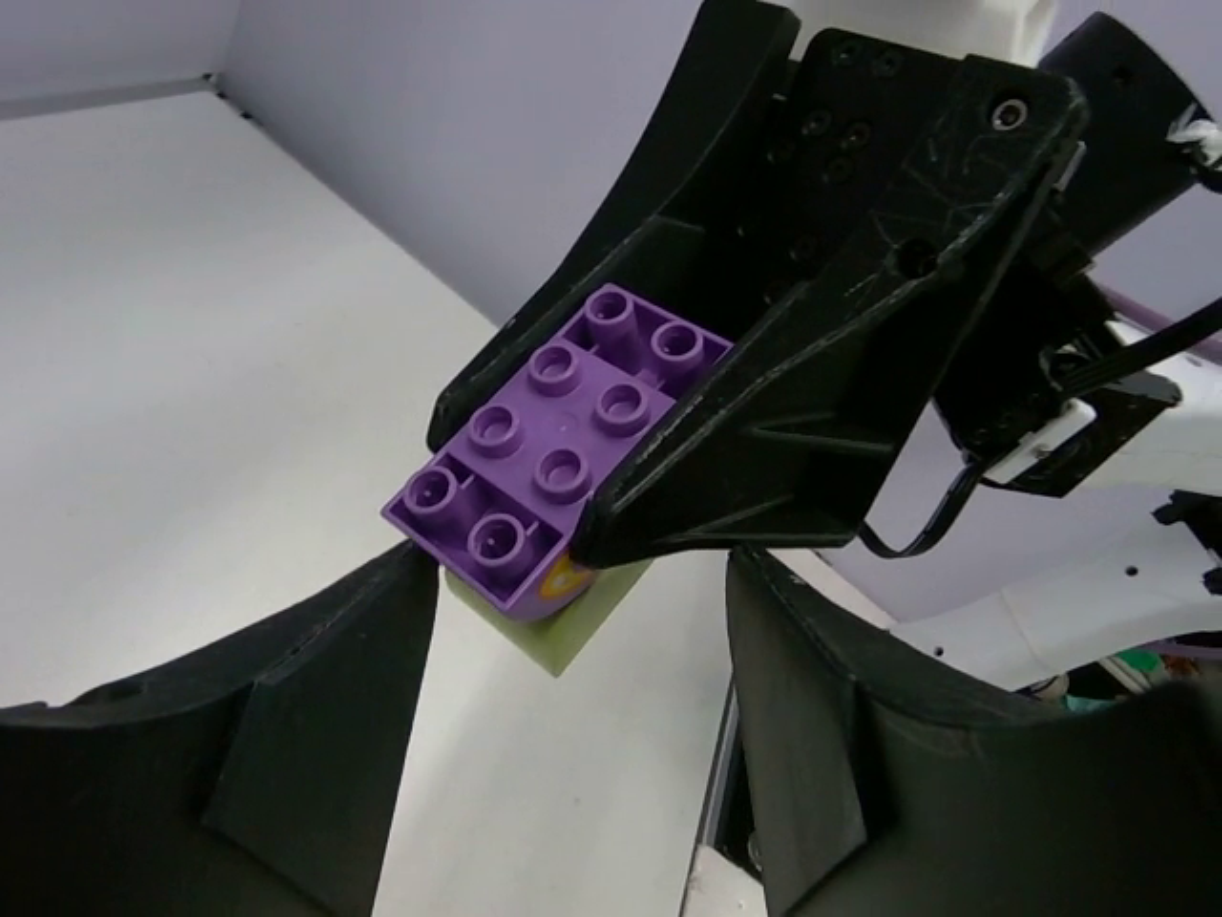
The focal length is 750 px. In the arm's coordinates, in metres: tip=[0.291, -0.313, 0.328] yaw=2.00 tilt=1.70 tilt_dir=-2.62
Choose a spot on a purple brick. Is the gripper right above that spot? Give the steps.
Purple brick: at (499, 497)
Going straight down, the gripper lands at: (575, 555)
Offset right in the image ≈ -0.024 m
Offset up in the image ≈ -0.010 m, after correcting for the viewing angle (in raw pixels, the point is above the landing spot)
Image right, in the arm's axes = (cos(yaw), sin(yaw)) = (cos(2.00), sin(2.00)) = (-0.416, 0.909)
Image up, in the arm's axes = (-sin(yaw), cos(yaw)) = (-0.909, -0.416)
Move = offset right × image right + offset up × image up = -0.024 × (-0.416, 0.909) + (-0.010) × (-0.909, -0.416) = (0.019, -0.018) m
New position = tip + move = (0.291, -0.313) + (0.019, -0.018) = (0.310, -0.331) m
Distance to move = √(0.019² + (-0.018)²) = 0.026 m
Lined up (within 0.02 m)? 0.026 ≥ 0.02, so no
